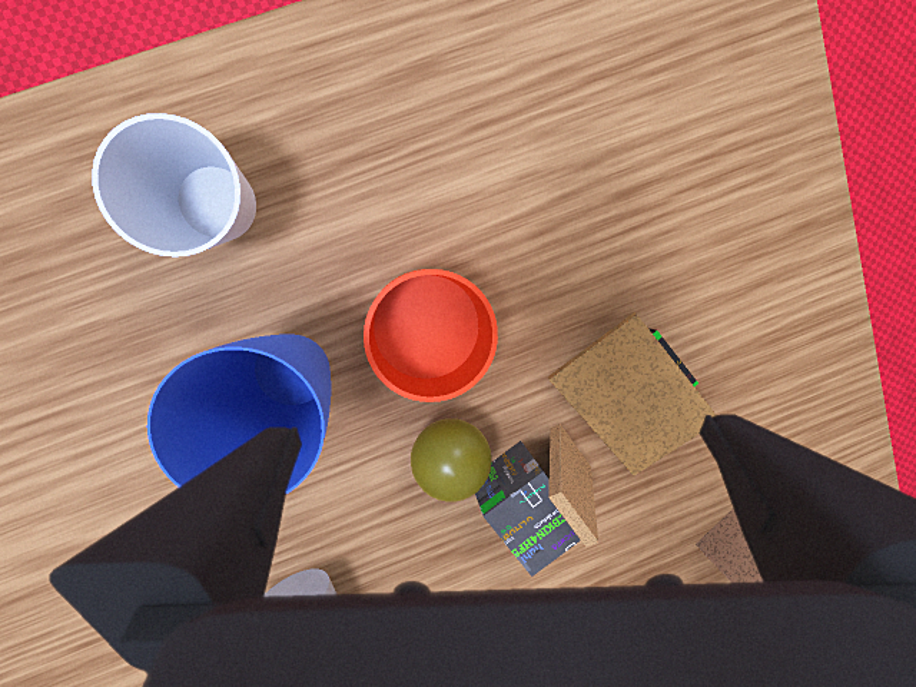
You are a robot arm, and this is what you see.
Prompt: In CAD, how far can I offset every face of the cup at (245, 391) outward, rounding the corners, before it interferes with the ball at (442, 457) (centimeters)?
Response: 7.8

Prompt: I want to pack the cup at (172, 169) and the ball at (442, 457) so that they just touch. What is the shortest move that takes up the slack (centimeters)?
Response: 20.1

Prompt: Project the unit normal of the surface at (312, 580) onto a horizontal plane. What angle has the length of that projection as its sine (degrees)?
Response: 90

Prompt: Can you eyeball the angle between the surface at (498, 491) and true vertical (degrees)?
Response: 0

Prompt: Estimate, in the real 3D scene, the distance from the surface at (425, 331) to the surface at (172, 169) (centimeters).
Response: 21.8

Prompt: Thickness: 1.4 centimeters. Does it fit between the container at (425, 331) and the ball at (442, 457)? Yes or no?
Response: Yes.

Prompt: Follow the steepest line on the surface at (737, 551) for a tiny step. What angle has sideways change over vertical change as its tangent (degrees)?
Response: 0

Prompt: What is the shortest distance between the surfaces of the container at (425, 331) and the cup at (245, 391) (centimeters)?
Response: 2.9

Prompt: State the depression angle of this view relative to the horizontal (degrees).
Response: 77

